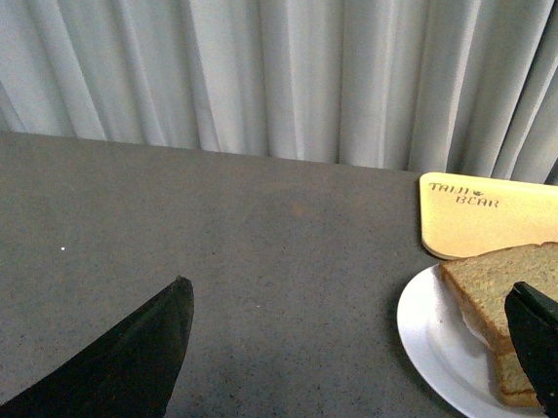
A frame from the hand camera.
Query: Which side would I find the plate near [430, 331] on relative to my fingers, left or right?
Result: right
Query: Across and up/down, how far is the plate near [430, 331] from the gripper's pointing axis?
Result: 10.7 cm to the right, then 22.3 cm down
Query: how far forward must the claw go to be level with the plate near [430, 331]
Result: around 19.1 cm
